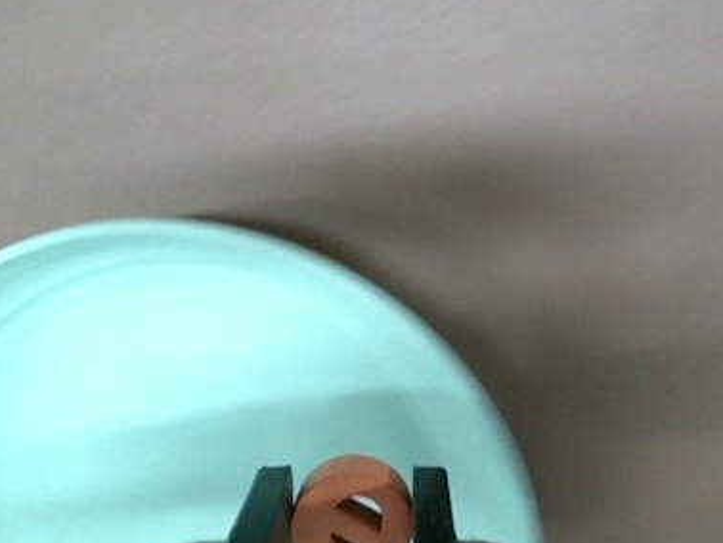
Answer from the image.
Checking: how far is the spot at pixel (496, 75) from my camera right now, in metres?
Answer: 0.195 m.
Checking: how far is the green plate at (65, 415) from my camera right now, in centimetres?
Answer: 22.3 cm.
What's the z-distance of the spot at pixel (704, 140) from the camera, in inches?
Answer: 7.6 in.
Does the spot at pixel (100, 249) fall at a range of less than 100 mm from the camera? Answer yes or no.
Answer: No.
